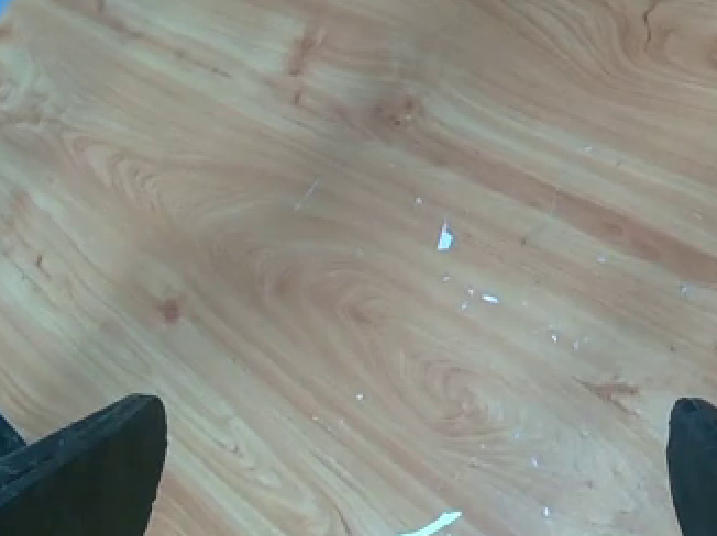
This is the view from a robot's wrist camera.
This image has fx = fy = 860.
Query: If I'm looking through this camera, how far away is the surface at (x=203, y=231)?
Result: 507 mm.
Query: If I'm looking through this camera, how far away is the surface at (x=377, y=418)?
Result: 400 mm.
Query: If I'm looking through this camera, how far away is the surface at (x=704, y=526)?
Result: 124 mm.
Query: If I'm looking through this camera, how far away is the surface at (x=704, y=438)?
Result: 125 mm.
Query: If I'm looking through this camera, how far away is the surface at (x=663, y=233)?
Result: 357 mm.
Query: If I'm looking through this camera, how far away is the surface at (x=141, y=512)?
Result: 143 mm.
